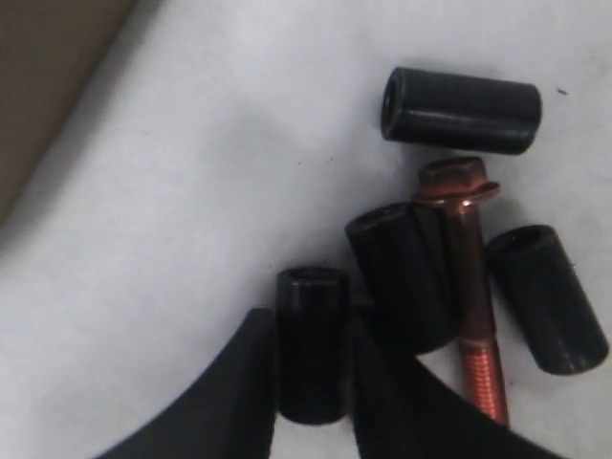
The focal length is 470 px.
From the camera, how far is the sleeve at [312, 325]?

The depth is 4.1 in.

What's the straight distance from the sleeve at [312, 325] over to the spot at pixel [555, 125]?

Best guess: 3.3 in.

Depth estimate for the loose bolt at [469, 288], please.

About 4.4 in.

